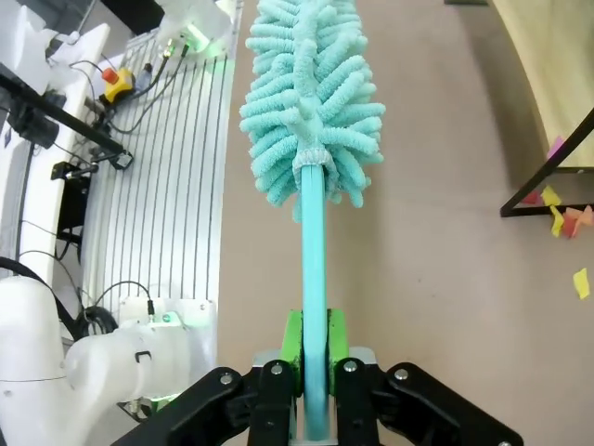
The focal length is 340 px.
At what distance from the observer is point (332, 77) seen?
14.1 cm

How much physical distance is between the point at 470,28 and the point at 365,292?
1.542 ft

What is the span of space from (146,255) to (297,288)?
0.41 meters

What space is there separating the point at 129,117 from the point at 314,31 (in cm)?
82.9

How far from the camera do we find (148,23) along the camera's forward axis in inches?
72.66

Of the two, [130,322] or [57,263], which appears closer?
[130,322]

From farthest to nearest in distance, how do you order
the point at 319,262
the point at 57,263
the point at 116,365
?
the point at 57,263, the point at 116,365, the point at 319,262

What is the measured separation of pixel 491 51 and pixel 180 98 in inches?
27.27

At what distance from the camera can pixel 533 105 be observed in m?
0.25

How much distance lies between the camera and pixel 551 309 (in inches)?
13.23

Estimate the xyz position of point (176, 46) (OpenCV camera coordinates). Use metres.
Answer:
(-0.305, -0.470, 0.731)

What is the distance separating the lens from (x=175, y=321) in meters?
0.61

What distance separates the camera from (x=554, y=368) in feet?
1.04

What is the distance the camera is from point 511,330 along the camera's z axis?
1.143 ft

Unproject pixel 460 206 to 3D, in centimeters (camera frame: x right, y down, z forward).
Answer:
(21.4, -3.1, 39.8)

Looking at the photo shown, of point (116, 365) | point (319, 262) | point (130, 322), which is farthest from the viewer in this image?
point (130, 322)

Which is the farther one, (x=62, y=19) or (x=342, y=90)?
(x=62, y=19)

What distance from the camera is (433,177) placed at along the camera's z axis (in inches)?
16.35

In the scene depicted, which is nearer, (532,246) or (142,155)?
(532,246)

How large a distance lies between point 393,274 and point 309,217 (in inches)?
11.94

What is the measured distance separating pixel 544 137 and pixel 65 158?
95.6 centimetres

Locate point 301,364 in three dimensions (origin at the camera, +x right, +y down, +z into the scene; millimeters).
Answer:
(2, 51, 121)

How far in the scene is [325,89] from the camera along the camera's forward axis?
14.0 cm
